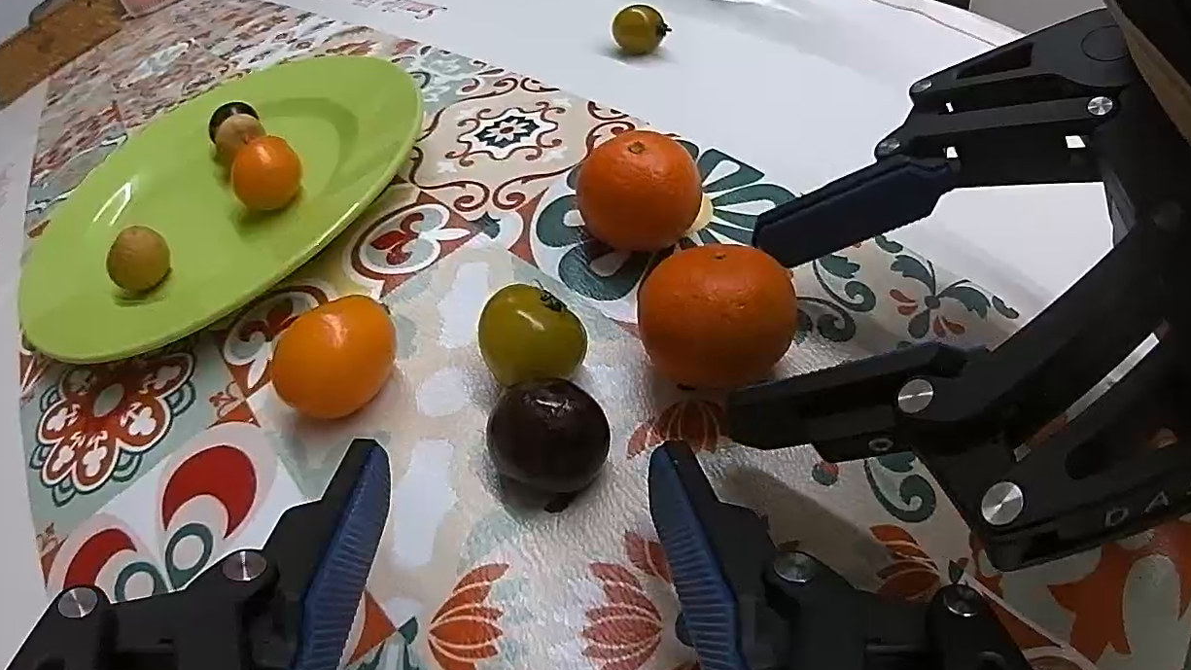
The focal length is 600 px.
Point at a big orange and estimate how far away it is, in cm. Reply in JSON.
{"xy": [717, 308], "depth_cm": 13.0}
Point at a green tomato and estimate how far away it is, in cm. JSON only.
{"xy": [527, 335], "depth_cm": 14.5}
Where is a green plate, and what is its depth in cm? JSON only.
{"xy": [349, 115], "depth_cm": 27.1}
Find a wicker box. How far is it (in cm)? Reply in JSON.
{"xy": [85, 18], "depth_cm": 69.0}
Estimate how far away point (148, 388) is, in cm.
18.4
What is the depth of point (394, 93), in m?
0.259
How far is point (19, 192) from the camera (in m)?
0.361
